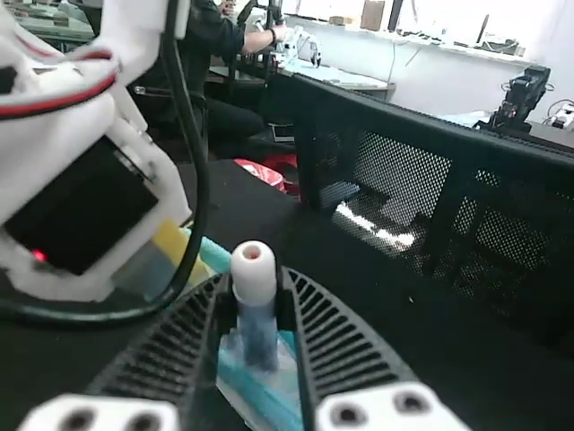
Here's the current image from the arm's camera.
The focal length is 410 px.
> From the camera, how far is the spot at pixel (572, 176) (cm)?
35.5 cm.
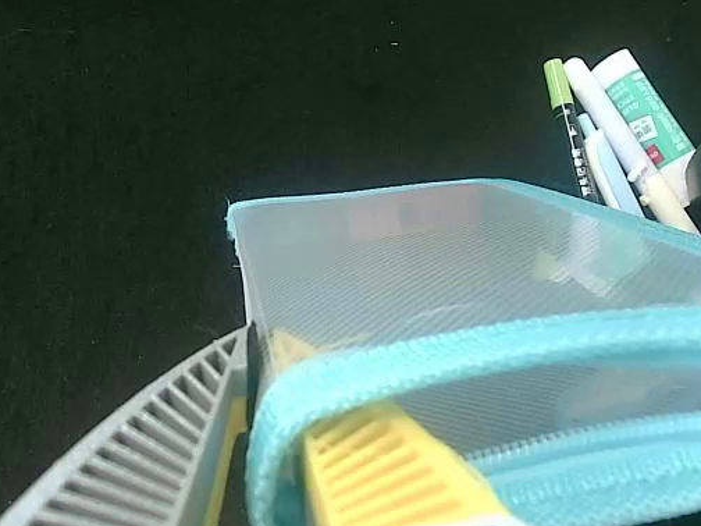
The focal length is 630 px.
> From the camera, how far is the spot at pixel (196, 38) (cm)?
32.1 cm.
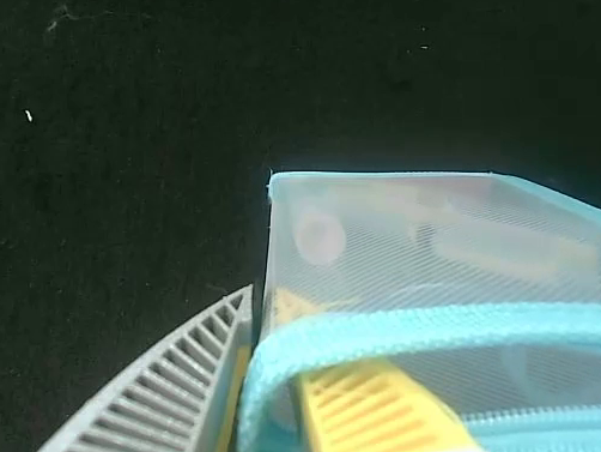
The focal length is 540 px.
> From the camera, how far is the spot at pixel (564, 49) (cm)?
32.9 cm.
